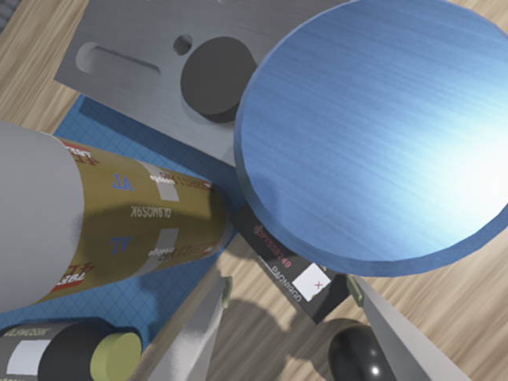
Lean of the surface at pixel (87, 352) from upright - 49 deg
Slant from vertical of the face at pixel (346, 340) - 26 deg
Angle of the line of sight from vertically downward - 21 deg
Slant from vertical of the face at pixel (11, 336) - 31 deg
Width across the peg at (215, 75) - 0.04 metres
